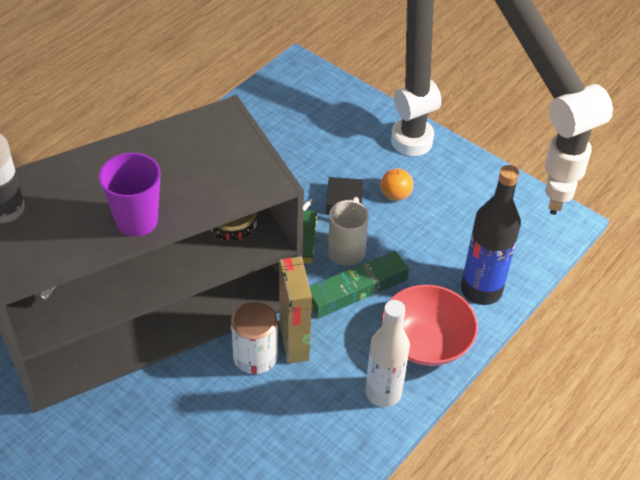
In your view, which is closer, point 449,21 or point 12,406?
point 12,406

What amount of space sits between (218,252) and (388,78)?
1.975 meters

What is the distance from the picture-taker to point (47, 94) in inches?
137.63

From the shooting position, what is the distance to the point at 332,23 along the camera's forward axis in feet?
12.389

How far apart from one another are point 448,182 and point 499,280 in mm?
305

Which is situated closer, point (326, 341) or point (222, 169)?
point (222, 169)

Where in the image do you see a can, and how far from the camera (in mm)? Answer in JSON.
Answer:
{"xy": [254, 337], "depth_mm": 1693}

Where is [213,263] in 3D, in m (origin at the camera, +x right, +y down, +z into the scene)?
(-0.173, 0.038, 1.731)

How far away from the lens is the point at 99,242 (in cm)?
156.8

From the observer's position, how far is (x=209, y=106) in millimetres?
1762

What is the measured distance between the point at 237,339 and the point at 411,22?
0.658 m

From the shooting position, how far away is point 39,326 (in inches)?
64.59

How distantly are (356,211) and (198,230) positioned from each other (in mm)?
405

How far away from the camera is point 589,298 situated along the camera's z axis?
301.7cm

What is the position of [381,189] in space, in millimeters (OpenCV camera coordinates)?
(117, -96, 2020)

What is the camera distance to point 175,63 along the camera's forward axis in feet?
11.855

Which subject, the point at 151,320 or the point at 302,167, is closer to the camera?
the point at 151,320

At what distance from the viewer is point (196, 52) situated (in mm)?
3653

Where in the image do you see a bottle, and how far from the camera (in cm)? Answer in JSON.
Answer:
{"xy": [388, 358], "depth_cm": 163.6}
